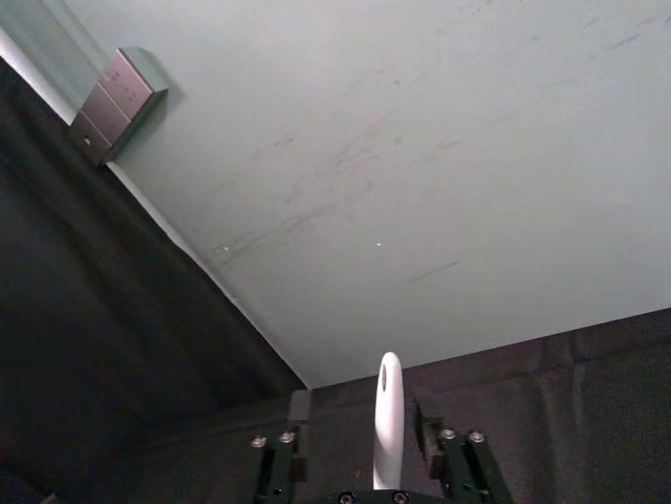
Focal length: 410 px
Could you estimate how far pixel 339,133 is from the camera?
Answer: The camera is 66.8 centimetres from pixel 339,133.
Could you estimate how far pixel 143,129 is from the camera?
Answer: The camera is 81.2 centimetres from pixel 143,129.
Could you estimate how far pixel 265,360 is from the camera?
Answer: The camera is 97.9 centimetres from pixel 265,360.
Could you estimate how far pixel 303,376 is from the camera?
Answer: The camera is 103.6 centimetres from pixel 303,376.
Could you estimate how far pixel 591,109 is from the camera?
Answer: The camera is 52.5 centimetres from pixel 591,109.
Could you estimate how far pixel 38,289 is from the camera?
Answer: The camera is 80.7 centimetres from pixel 38,289.
